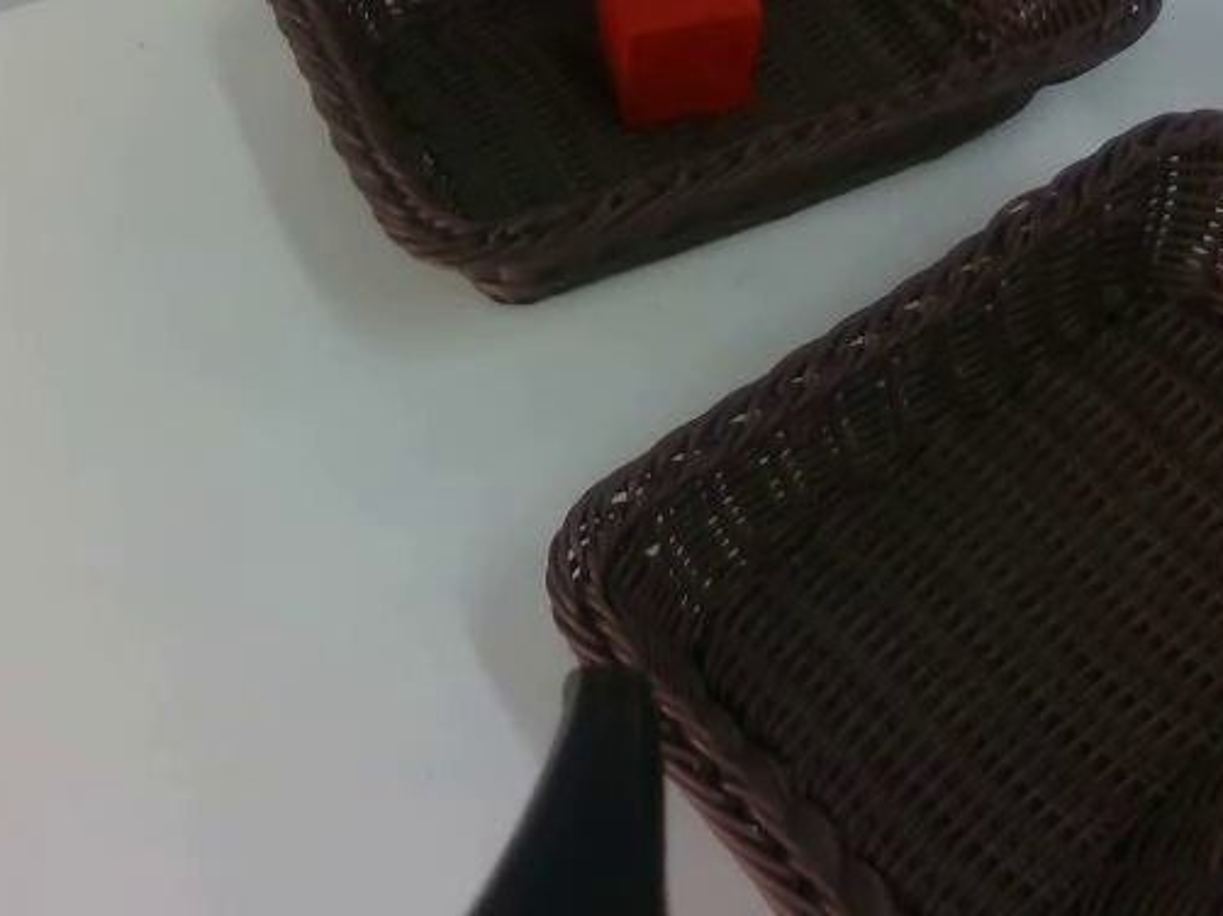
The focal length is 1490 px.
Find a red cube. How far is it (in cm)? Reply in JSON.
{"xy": [678, 3], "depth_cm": 53.0}
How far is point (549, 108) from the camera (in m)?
0.575
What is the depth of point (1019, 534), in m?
0.475
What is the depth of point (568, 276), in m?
0.528
